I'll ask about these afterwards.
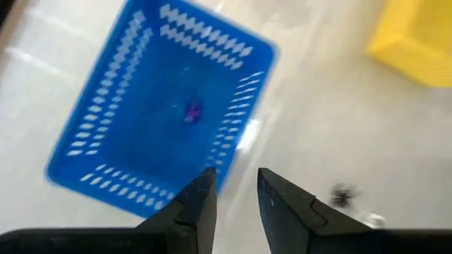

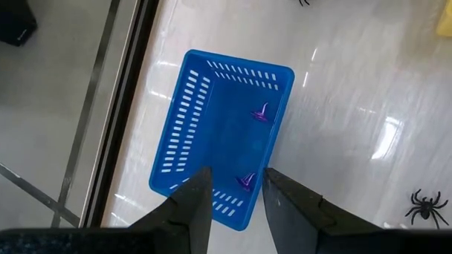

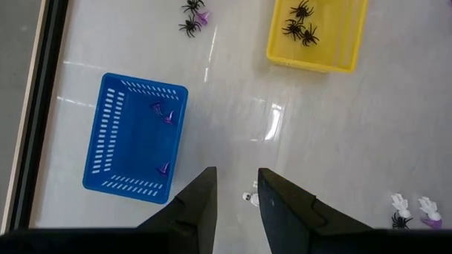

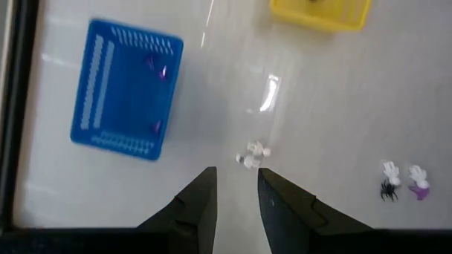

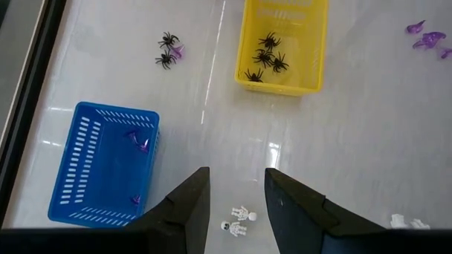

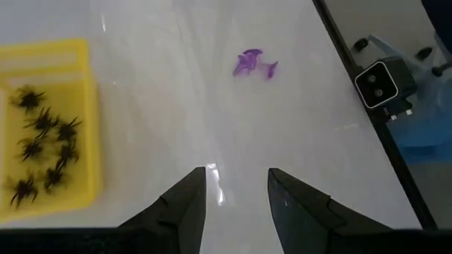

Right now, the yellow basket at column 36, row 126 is 23.8 cm from the gripper tips.
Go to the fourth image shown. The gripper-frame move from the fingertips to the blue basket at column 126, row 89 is 13.9 cm left, 0.2 cm up and 24.6 cm forward.
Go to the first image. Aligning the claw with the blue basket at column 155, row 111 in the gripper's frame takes 6.7 cm left and 0.1 cm up.
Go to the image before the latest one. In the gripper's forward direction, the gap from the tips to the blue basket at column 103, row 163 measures 22.3 cm.
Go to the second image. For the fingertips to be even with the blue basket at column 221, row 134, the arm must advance 17.5 cm.
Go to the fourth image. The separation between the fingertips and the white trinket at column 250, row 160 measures 24.5 cm.
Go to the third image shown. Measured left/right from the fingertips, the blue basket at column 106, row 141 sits 16.5 cm left.
